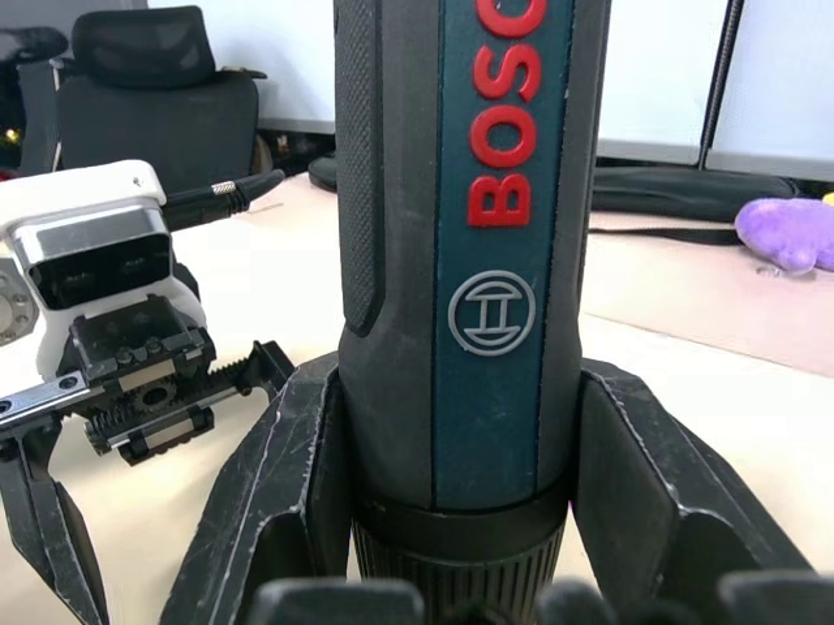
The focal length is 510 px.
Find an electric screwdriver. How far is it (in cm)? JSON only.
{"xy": [467, 100], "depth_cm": 6.0}
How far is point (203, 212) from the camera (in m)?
0.187
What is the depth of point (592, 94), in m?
0.064
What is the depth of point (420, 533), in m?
0.075
